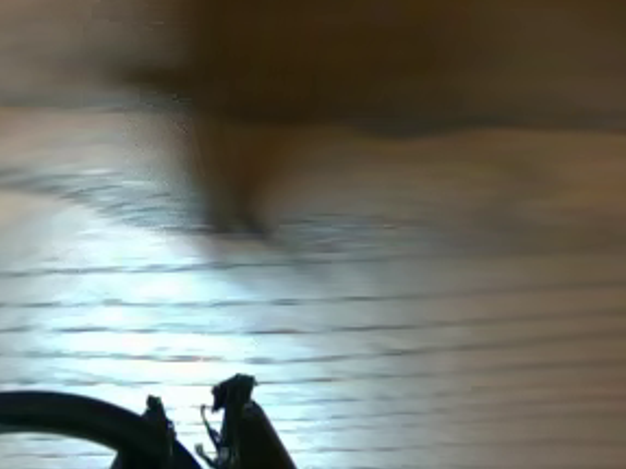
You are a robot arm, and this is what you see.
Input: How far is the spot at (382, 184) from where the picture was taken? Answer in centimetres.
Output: 11.9
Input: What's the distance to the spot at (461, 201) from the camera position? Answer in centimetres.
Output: 12.1
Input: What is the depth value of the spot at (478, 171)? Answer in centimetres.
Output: 11.9
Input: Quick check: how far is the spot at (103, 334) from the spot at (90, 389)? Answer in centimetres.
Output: 1.3
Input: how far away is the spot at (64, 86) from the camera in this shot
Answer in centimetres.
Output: 10.8
